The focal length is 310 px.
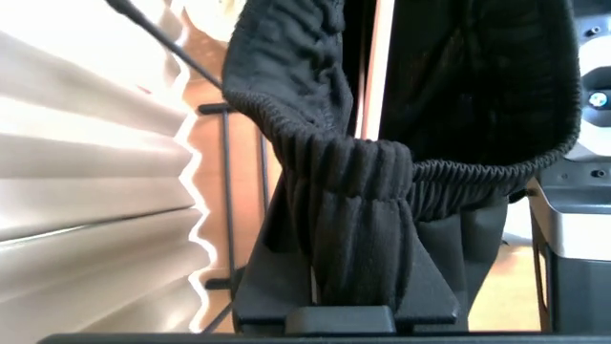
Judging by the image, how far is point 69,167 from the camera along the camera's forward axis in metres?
0.79

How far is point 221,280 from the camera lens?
1.36 meters

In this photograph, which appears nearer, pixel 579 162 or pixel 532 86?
pixel 532 86

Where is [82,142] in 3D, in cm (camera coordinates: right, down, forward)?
(-56.2, -7.5, 78.6)

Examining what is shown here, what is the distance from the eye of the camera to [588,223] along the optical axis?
0.33 metres

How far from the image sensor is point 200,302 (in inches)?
52.18

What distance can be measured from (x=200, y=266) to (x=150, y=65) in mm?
837

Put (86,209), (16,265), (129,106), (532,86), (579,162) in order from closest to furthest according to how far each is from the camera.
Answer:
(532,86), (579,162), (16,265), (86,209), (129,106)

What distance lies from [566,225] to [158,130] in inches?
49.90

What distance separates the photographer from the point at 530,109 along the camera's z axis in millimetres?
162

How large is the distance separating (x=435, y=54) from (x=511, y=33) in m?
0.04

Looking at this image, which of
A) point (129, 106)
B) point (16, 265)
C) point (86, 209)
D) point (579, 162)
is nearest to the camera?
point (579, 162)

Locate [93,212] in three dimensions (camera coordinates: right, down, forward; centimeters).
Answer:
(-55.8, 10.7, 82.0)

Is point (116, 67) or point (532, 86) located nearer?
point (532, 86)

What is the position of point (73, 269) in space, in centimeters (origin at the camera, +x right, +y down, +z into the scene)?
(-56.6, 24.2, 76.1)

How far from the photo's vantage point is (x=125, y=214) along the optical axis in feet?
3.08

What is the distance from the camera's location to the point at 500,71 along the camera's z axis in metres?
0.17

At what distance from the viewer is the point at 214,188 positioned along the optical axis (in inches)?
54.18

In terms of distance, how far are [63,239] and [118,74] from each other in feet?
1.68

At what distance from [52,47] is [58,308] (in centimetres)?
60.4

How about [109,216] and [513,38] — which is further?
[109,216]

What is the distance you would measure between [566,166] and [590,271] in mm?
117

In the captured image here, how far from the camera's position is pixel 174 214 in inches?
46.84
